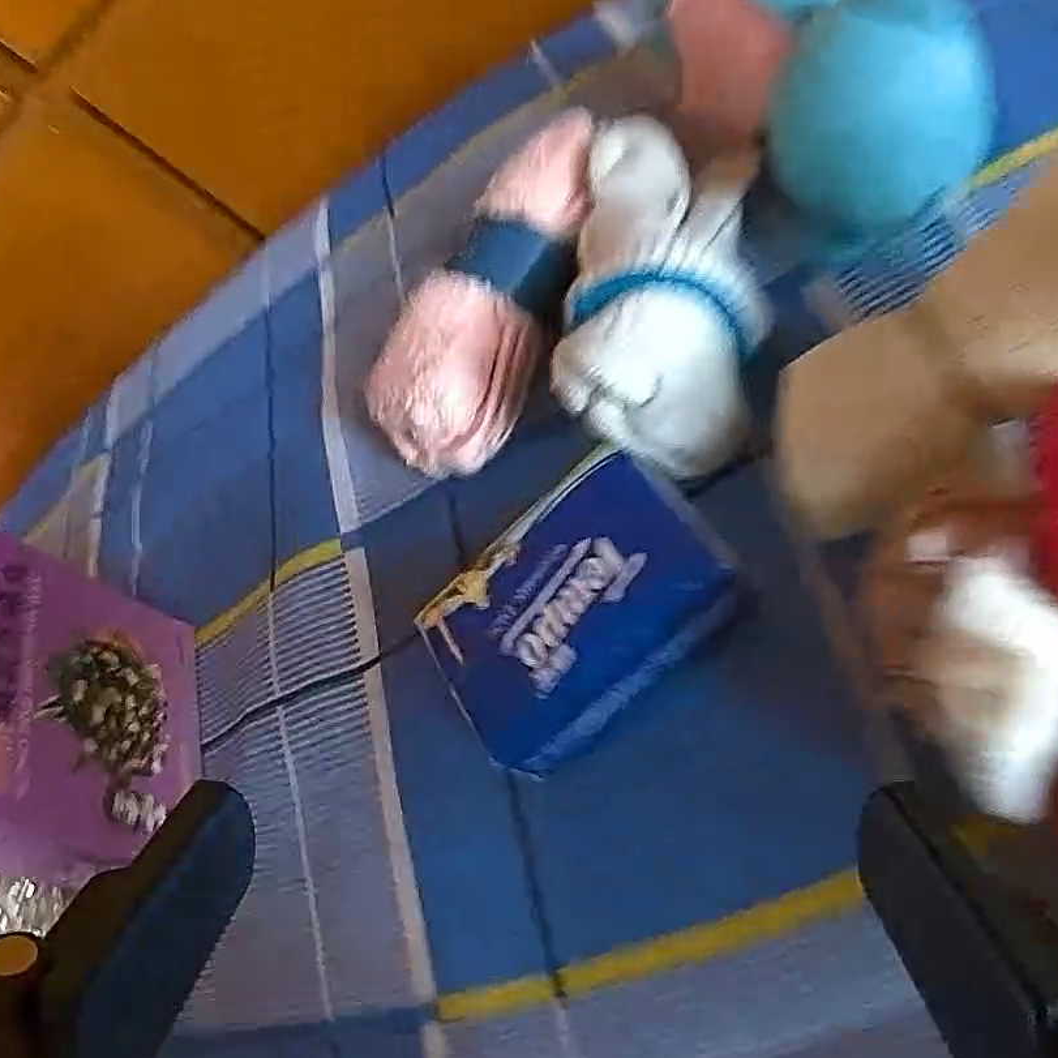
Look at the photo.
In OpenGL-style texture coordinates with v = 0 at the bottom of the image, which has the smaller v, the beige roll or the tissue pack?
Answer:
The tissue pack
Laying a cloth over one half of the frame, left or right, which half leaves the beige roll uncovered?
Answer:
Left
Should a gripper that must stay clear of the beige roll avoid moving right from the tissue pack, as seen by the camera?
Answer:
Yes
